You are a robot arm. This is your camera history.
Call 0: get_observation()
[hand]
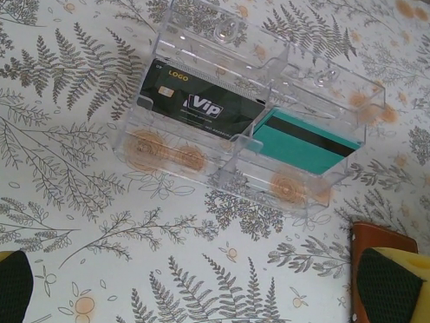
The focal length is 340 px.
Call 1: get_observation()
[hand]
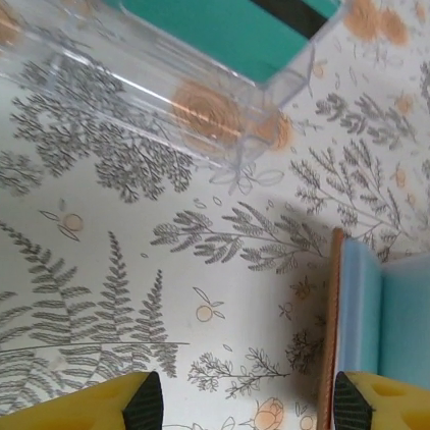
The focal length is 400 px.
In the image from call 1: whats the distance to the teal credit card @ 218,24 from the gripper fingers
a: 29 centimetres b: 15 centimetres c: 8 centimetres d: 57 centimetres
b: 15 centimetres
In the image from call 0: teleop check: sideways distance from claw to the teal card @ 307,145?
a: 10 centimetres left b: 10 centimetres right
b: 10 centimetres right
